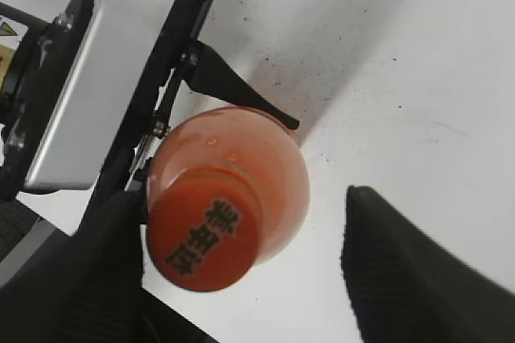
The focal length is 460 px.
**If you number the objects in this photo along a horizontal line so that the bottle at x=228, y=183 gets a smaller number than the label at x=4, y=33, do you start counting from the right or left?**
Right

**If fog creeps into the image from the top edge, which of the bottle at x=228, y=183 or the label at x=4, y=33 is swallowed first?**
The label

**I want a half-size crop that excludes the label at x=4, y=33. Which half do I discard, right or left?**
Left

